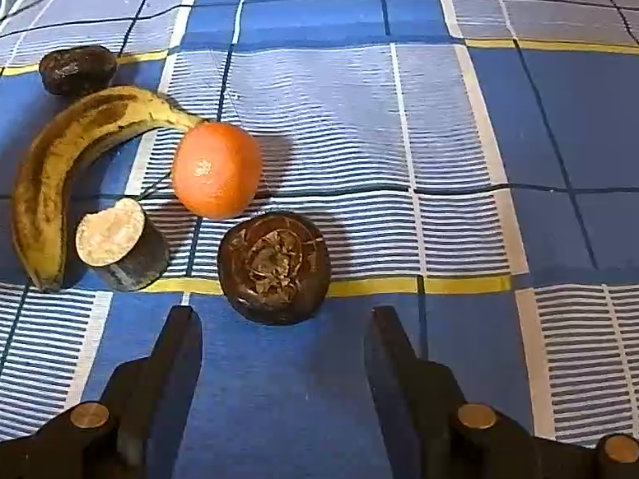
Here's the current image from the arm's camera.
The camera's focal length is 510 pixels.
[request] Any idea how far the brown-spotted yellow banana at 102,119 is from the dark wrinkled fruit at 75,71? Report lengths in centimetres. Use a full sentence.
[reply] The 3D distance between the brown-spotted yellow banana at 102,119 and the dark wrinkled fruit at 75,71 comes to 4.6 centimeters.
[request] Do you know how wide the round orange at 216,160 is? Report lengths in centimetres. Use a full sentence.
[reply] The round orange at 216,160 is approximately 3.7 centimeters in width.
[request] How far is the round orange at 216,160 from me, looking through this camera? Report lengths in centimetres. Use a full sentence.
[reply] Looking through the camera, the round orange at 216,160 is about 20.2 centimeters away.
